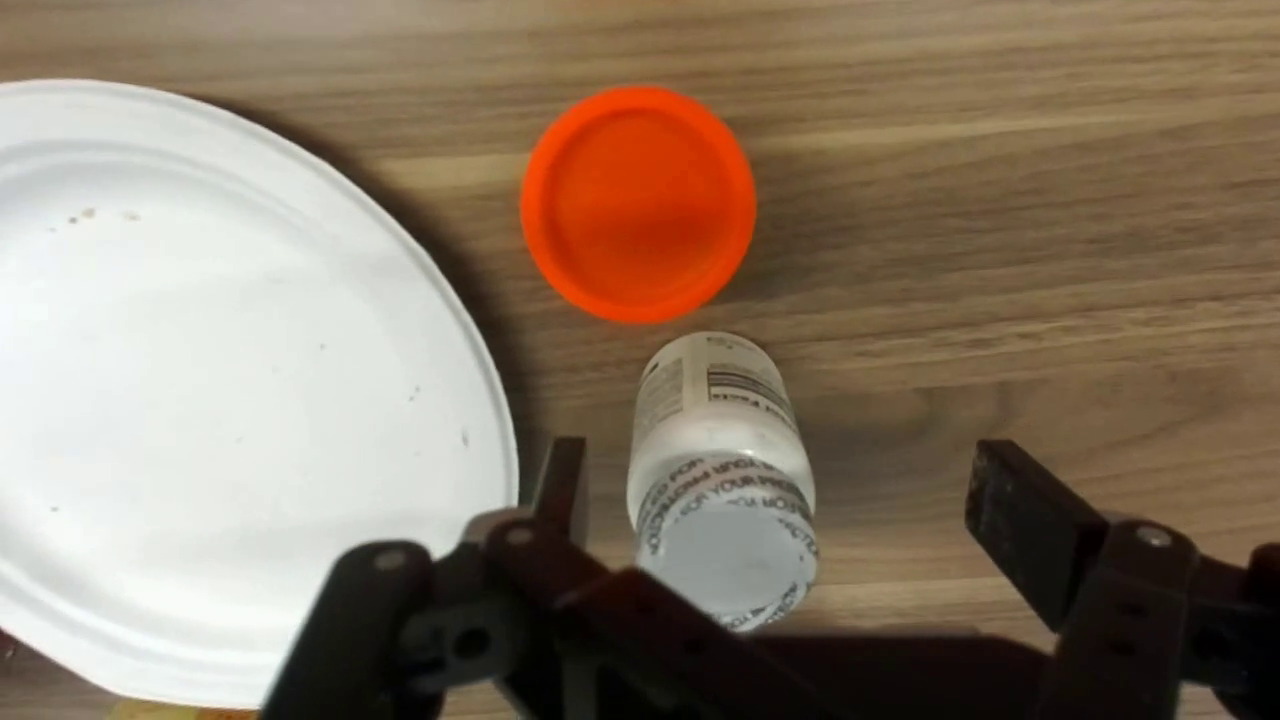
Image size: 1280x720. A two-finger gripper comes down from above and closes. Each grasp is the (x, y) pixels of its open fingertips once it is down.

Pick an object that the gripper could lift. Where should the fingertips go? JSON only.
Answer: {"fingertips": [[500, 153], [780, 222]]}

